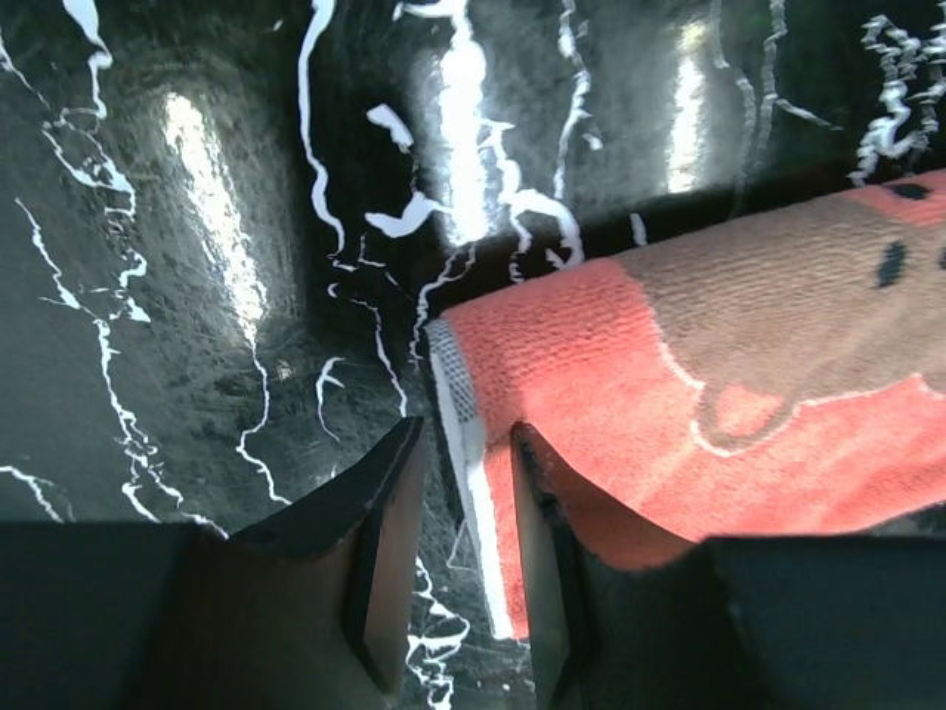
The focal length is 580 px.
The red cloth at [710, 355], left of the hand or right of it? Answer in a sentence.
To bring the tool in line with the red cloth at [710, 355], nudge it right.
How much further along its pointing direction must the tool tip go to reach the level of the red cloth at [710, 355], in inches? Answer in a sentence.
Along the gripper's pointing direction, the red cloth at [710, 355] lies ahead of the fingertips by 0.6 in.
